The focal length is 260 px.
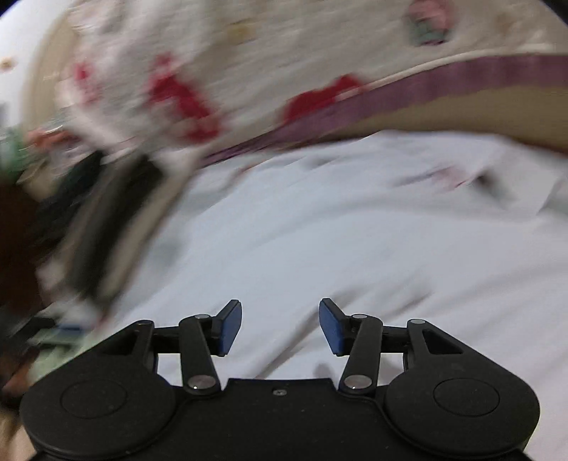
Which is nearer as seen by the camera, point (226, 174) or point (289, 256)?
point (289, 256)

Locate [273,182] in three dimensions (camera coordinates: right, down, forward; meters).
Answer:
(-0.009, -0.111, 0.455)

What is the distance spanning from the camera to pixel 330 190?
0.379 metres

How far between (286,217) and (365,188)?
0.121 metres

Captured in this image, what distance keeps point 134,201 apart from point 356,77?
473 mm

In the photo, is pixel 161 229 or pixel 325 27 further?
pixel 161 229

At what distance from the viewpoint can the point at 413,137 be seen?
0.350 meters

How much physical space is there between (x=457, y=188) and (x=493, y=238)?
9.4cm

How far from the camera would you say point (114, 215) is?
18.19 inches

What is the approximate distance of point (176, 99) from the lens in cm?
49.1

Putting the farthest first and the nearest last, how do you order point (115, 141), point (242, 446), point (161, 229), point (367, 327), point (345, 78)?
point (115, 141) → point (161, 229) → point (345, 78) → point (367, 327) → point (242, 446)

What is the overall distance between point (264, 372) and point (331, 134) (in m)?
0.382

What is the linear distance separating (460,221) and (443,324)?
13.0 cm

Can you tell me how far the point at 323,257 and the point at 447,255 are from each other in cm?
14.3

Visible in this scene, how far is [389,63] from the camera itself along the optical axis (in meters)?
0.271

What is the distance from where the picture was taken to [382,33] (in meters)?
0.238

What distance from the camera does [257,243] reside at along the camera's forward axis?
37.1 centimetres

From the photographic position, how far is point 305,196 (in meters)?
0.394

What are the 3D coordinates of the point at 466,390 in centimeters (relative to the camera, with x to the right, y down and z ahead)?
(4.6, 3.5, 4.5)

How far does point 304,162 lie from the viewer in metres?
0.451

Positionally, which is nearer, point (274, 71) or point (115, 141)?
point (274, 71)

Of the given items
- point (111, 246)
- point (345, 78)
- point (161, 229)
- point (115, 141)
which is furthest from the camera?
point (115, 141)

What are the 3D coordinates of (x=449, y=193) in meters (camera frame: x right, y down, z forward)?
(0.221, -0.067, 0.287)
